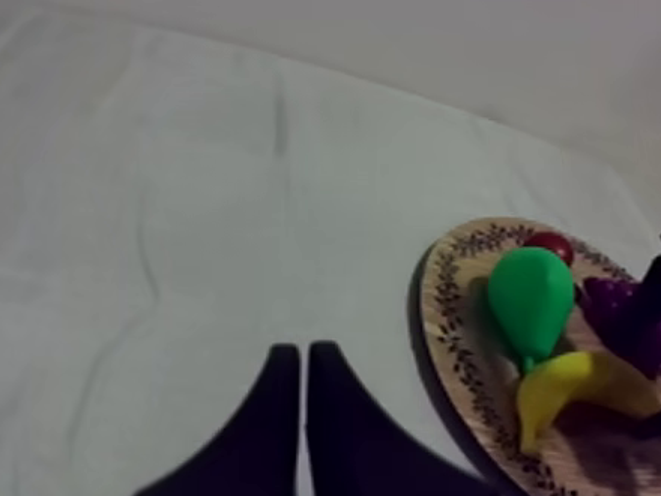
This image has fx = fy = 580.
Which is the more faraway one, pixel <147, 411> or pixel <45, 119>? pixel <45, 119>
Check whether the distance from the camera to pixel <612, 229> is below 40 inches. yes
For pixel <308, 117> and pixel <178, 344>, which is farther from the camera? pixel <308, 117>
